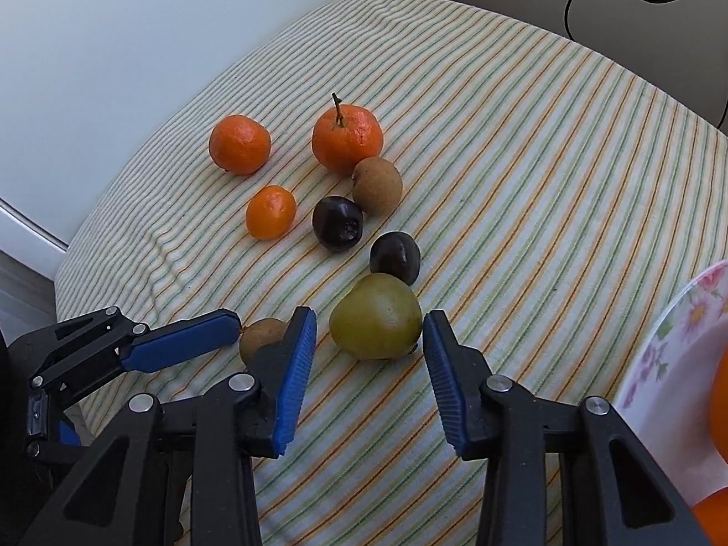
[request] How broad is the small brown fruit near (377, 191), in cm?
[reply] I'd put it at 2 centimetres.
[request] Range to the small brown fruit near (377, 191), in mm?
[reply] 153 millimetres, roughly.
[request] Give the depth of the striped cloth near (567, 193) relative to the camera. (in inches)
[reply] Approximately 6 inches.
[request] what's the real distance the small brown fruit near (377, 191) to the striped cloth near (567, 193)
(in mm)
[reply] roughly 93 millimetres
